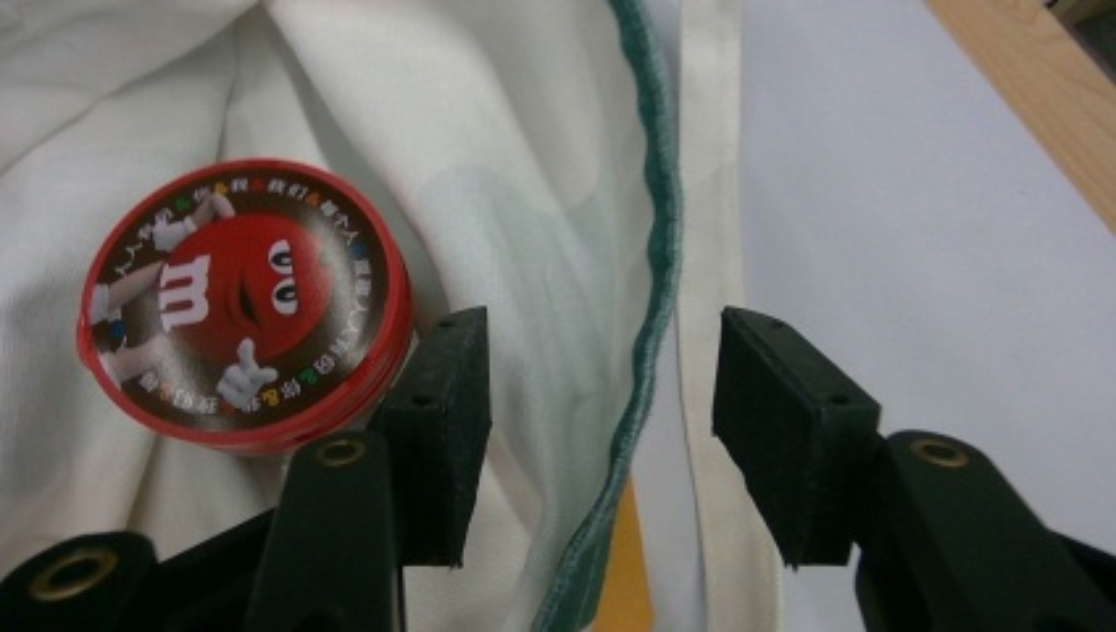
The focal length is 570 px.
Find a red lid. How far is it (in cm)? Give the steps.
Position in the image: (246, 319)
Endpoints: (82, 306), (409, 306)
Apparent size = 409 − 82 = 327 px
True size ≈ 6.4 cm
Depth = focal length × true size / apparent size = 570 × 6.4 / 327 = 11.2 cm
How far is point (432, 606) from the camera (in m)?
0.152
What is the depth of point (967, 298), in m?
0.219
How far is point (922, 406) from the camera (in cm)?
20.3
